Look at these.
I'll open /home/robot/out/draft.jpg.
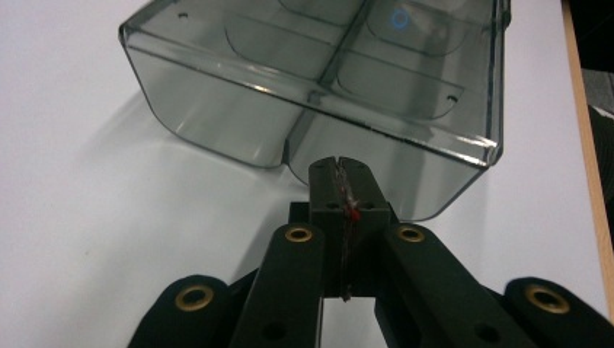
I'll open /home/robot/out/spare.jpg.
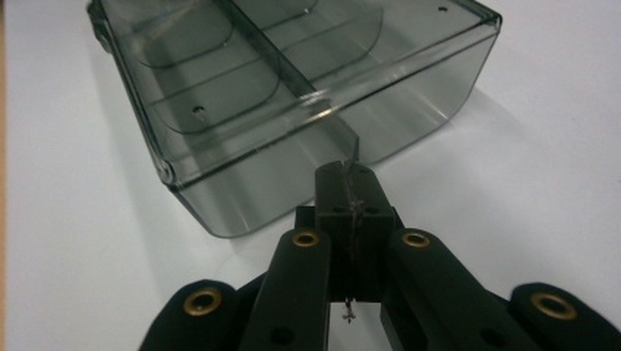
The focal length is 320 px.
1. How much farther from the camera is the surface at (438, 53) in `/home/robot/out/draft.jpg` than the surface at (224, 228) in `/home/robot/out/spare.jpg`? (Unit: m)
0.075 meters
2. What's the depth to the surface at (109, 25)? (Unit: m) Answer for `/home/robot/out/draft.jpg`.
Approximately 0.177 meters
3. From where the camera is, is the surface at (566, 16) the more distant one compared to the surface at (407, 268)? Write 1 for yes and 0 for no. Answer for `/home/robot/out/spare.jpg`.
1
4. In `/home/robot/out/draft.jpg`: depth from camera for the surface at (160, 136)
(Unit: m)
Approximately 0.138 meters
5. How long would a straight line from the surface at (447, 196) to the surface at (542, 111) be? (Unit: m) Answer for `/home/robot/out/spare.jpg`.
Approximately 0.070 meters
